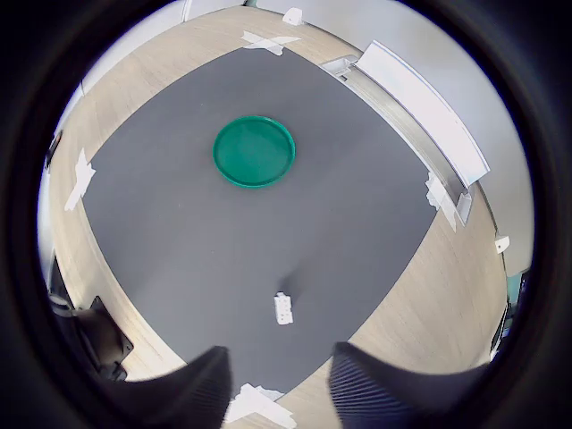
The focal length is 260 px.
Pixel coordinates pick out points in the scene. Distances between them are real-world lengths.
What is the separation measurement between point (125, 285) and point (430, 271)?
36.5 centimetres

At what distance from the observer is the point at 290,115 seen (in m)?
0.276

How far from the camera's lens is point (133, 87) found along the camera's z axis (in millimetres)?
249

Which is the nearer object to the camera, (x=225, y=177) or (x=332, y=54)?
(x=225, y=177)

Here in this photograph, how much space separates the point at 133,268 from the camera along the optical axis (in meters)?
0.206

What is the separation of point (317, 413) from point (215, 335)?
0.165 m

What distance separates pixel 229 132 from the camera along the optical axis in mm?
254

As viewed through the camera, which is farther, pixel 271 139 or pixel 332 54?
pixel 332 54

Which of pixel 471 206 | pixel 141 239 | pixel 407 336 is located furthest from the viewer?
pixel 471 206

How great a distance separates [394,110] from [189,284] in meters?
0.395

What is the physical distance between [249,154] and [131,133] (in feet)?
0.557

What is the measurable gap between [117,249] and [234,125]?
193mm

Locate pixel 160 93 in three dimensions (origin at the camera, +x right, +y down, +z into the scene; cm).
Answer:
(-18.1, -18.2, 25.4)

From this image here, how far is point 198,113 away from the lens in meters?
0.256

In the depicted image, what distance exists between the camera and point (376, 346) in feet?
0.775

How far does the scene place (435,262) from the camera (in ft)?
0.899

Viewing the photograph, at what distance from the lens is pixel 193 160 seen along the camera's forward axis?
243mm

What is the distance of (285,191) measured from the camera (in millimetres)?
254

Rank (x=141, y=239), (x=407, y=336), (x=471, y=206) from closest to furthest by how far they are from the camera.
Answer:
(x=141, y=239) < (x=407, y=336) < (x=471, y=206)

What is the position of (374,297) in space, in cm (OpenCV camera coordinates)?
(9.2, 8.1, 24.8)

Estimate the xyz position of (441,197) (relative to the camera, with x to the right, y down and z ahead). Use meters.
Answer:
(0.222, -0.035, 0.298)

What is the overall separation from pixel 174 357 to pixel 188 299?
0.076 metres

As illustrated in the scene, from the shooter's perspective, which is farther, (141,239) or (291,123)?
(291,123)
